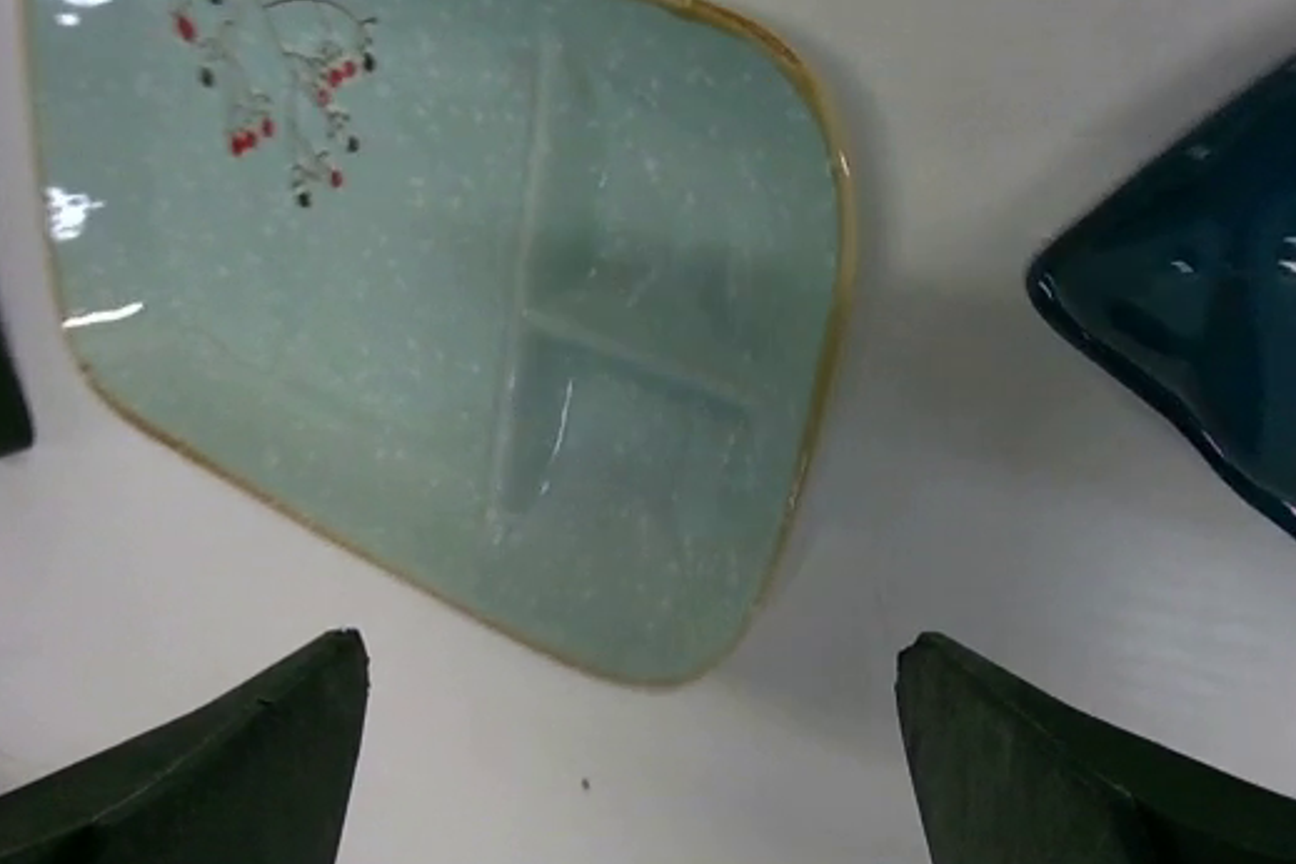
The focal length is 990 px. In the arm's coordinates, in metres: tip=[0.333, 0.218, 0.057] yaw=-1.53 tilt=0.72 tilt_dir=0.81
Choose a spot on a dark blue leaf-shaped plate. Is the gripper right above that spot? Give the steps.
Dark blue leaf-shaped plate: pixel (1249, 285)
Going straight down, the gripper lands at: (802, 515)
Offset right in the picture ≈ 0.070 m
Offset up in the picture ≈ 0.054 m
Picture right, in the arm's axes = (cos(yaw), sin(yaw)) = (cos(-1.53), sin(-1.53)) = (0.041, -0.999)
Picture up, in the arm's axes = (-sin(yaw), cos(yaw)) = (0.999, 0.041)
Move = offset right × picture right + offset up × picture up = 0.070 × (0.041, -0.999) + 0.054 × (0.999, 0.041) = (0.057, -0.068) m
Target = tip + move = (0.333, 0.218) + (0.057, -0.068) = (0.390, 0.150) m
Distance to move = √(0.057² + (-0.068)²) = 0.089 m
Lined up (within 0.02 m)? 0.089 ≥ 0.02, so no
